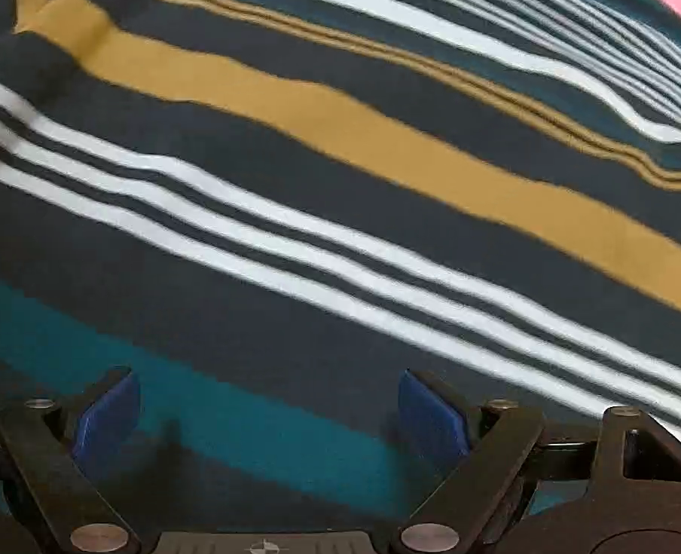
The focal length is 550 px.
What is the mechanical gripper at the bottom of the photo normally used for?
It is normally used for grasping and holding objects.

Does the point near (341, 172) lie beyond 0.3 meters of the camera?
No

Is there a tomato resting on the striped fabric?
No, there is no tomato.

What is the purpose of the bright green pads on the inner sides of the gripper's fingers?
The pads are blue, not green.

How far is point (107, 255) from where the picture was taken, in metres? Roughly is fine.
About 0.18 meters

